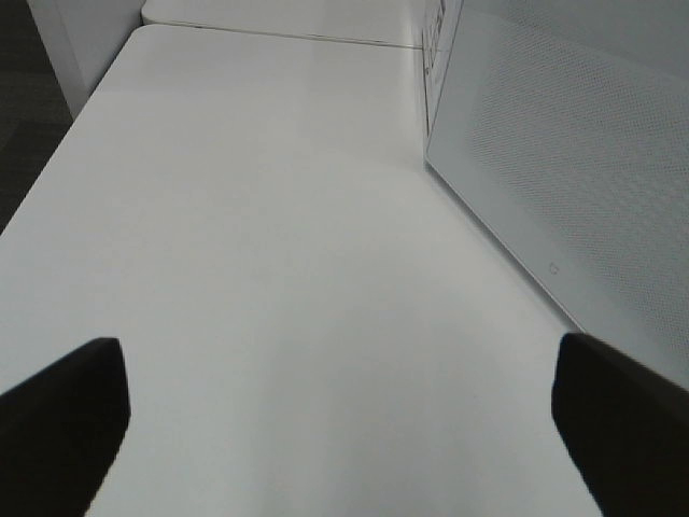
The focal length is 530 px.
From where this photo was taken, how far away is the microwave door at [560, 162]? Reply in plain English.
Approximately 14.0 inches.
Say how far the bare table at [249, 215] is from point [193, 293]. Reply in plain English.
3.4 inches
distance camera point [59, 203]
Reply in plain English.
Looks like 17.5 inches.
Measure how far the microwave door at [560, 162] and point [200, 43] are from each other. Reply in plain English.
Estimated: 17.6 inches.
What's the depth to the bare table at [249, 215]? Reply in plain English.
Estimated at 17.7 inches.
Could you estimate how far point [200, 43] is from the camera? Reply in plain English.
Its depth is about 24.6 inches.
